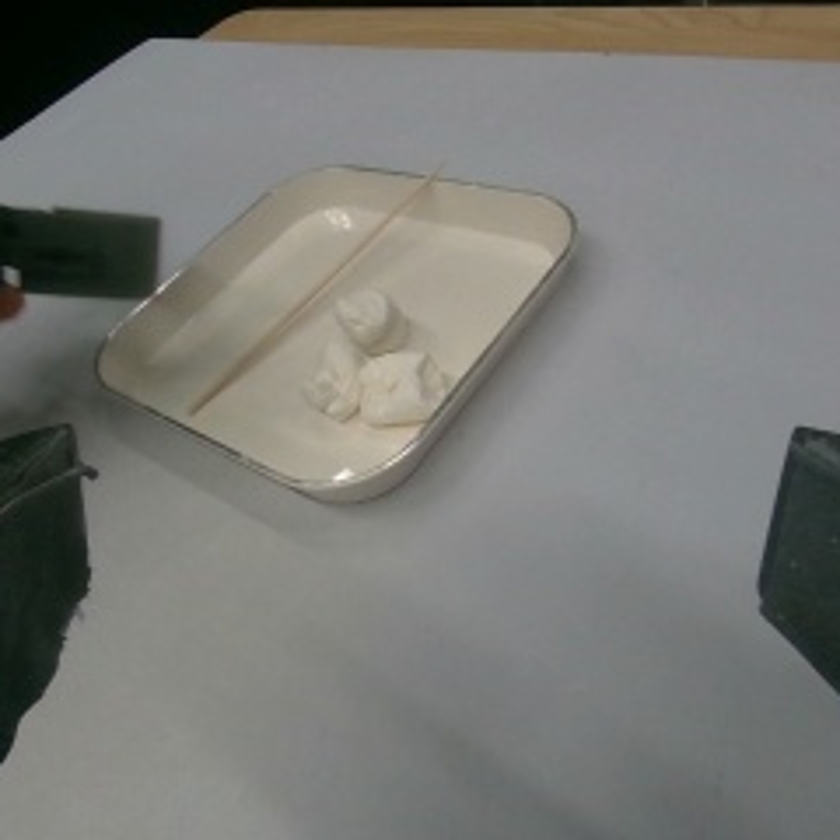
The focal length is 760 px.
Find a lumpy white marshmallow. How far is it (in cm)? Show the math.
Pixel: (404, 383)
Opposite edges: (401, 351), (408, 421)
Size in the image = √((408 - 401)² + (421 - 351)²) = 70 px
Physical size ≈ 2.3 cm
Depth = focal length × physical size / size in the image = 760 × 2.3 / 70 = 25.0 cm
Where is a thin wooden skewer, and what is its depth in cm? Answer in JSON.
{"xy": [250, 358], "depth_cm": 29.5}
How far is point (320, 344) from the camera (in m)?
0.288
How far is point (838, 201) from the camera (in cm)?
26.1
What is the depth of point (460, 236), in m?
0.307
